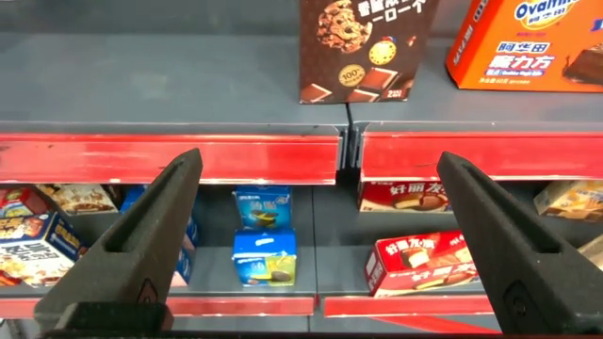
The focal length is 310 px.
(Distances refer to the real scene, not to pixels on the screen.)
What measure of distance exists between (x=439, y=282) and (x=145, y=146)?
1.620 ft

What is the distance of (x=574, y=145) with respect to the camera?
0.232 metres

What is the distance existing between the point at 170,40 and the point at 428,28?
250 millimetres

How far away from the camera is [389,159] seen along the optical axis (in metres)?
0.238

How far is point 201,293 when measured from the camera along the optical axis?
0.543m

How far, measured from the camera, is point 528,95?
0.833 ft

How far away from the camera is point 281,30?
0.329 m

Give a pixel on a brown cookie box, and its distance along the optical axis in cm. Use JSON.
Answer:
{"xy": [364, 47], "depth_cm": 21.4}

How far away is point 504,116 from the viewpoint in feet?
0.776

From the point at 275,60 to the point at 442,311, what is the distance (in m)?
0.515

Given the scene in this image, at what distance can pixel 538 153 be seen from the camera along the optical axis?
23.5 centimetres

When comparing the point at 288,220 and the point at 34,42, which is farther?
the point at 288,220

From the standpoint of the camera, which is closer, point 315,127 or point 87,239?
point 315,127

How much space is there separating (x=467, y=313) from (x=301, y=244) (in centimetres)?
32.1

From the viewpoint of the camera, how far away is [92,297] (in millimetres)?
64

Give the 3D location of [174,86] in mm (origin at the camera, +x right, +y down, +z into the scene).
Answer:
(-109, -73, 268)

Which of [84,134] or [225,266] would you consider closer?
[84,134]

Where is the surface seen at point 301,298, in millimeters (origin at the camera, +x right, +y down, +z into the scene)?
(3, 227, 539)
